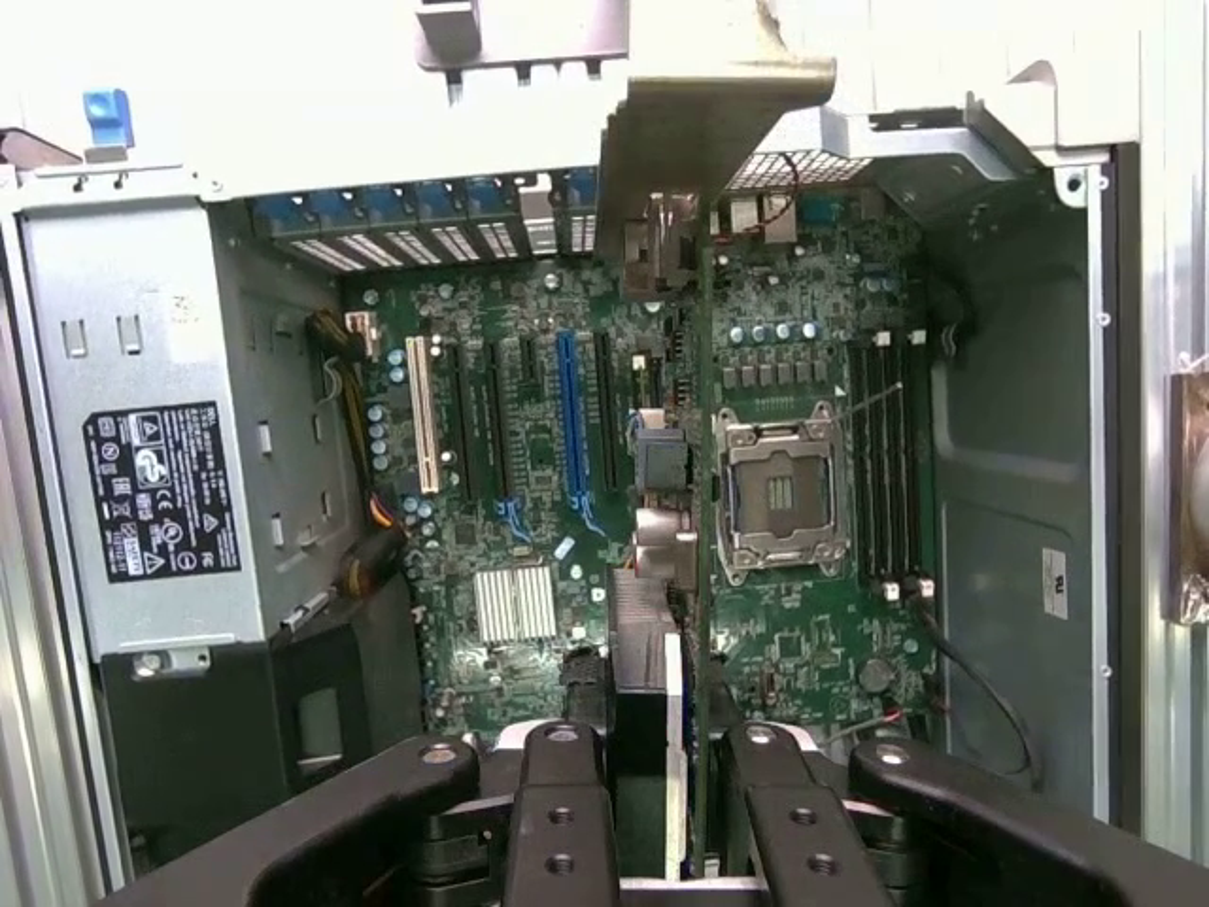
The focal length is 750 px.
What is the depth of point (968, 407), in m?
0.40
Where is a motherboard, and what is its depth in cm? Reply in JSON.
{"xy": [535, 414], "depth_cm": 42.1}
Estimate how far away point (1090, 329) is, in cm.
27.9
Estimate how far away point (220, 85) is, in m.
0.42
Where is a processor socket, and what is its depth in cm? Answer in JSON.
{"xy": [779, 467], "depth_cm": 42.7}
